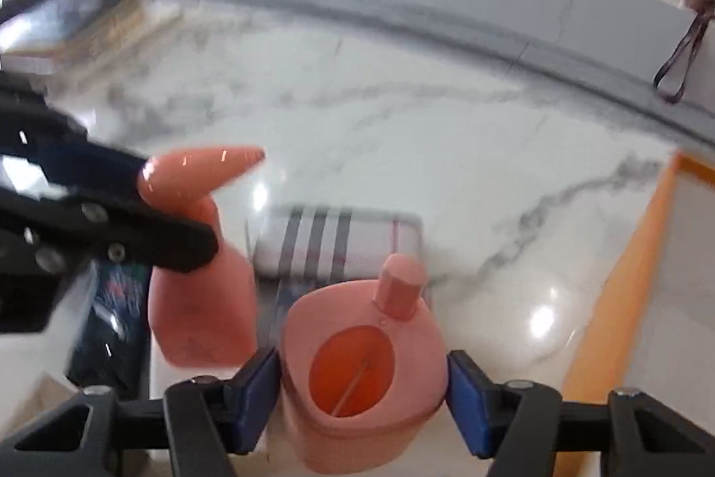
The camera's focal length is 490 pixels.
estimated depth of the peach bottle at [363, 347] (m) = 0.127
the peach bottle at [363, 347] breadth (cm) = 4.3
